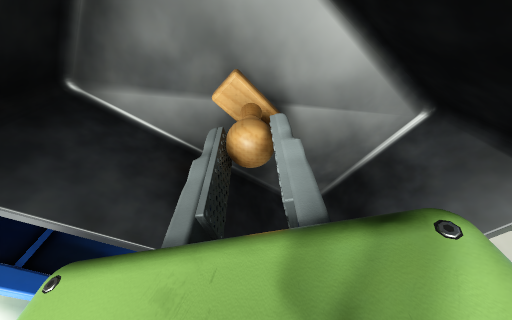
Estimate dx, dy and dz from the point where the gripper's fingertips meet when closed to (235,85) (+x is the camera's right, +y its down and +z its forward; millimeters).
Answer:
(-11, -31, 3)

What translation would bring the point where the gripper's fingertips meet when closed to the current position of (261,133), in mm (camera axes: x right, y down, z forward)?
(7, 10, -31)

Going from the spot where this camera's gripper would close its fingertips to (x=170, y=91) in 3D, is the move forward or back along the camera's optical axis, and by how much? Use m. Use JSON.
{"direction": "forward", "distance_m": 0.024}

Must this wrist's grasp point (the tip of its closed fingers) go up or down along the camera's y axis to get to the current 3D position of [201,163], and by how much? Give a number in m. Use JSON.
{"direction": "down", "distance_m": 0.027}

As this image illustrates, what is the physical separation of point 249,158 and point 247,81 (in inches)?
2.72

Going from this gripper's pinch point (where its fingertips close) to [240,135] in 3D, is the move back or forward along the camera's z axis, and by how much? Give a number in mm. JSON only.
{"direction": "back", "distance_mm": 32}

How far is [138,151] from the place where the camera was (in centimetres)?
16.8

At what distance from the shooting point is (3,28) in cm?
10.6

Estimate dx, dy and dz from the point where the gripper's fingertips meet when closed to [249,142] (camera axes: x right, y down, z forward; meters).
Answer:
(0.001, 0.015, -0.032)

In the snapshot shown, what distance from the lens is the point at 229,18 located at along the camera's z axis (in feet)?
0.451

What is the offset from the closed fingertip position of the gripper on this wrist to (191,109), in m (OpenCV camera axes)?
(-0.055, -0.021, 0.035)

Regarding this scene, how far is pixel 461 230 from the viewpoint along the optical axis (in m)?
0.038

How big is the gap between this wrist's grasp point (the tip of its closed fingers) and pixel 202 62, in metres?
0.065

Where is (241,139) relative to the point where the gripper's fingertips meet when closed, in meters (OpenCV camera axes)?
(-0.004, 0.014, -0.032)

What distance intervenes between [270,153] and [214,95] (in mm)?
70

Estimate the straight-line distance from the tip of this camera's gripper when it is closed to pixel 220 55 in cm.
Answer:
6.1

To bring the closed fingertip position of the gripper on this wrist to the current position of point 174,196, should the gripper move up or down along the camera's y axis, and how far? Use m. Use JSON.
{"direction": "down", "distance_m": 0.055}

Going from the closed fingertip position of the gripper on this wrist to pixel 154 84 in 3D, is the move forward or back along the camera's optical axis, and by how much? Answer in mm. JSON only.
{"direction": "forward", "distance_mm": 20}

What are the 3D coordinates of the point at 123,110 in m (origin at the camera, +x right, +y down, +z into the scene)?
(-0.120, -0.045, 0.178)
